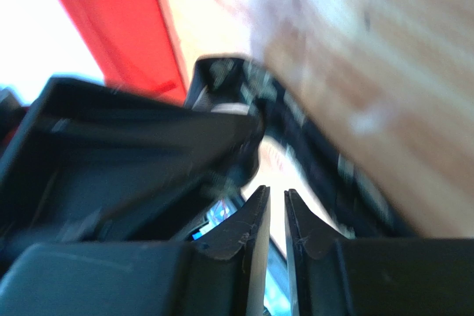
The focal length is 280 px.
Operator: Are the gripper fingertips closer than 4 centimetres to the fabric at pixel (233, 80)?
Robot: no
